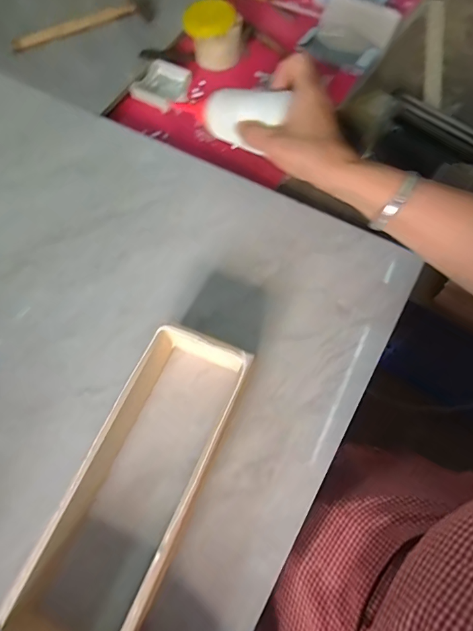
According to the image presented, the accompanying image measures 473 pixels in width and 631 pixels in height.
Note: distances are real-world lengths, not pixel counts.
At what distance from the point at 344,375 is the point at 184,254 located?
0.776ft

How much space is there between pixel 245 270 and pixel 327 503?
270mm

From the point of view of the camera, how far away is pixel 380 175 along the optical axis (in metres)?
0.361

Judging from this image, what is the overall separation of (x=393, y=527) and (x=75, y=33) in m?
0.870

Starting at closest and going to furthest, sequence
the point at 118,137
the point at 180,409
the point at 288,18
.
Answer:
1. the point at 180,409
2. the point at 118,137
3. the point at 288,18

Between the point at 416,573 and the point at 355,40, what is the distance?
74.2 centimetres

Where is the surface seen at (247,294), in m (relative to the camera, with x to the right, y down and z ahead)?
(0.013, -0.025, 0.463)

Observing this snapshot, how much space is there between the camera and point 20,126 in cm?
55.6

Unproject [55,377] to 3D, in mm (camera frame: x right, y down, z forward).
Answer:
(-203, 69, 434)

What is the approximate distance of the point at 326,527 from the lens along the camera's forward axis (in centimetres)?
38.1

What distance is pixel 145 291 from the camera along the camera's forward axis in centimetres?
46.7

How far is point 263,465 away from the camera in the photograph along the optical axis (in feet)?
1.267

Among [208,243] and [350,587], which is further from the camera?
[208,243]

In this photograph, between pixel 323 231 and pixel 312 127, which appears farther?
pixel 323 231

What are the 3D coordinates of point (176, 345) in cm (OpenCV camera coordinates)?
(-6.6, 3.3, 43.0)

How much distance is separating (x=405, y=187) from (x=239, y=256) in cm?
20.4

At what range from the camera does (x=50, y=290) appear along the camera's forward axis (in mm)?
469

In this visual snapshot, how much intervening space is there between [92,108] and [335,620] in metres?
0.758

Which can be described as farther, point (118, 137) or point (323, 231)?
point (118, 137)

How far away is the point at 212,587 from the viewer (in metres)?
0.350

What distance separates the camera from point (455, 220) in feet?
1.088

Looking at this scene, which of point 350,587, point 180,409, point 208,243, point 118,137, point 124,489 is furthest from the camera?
point 118,137

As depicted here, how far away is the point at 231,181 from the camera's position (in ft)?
1.683
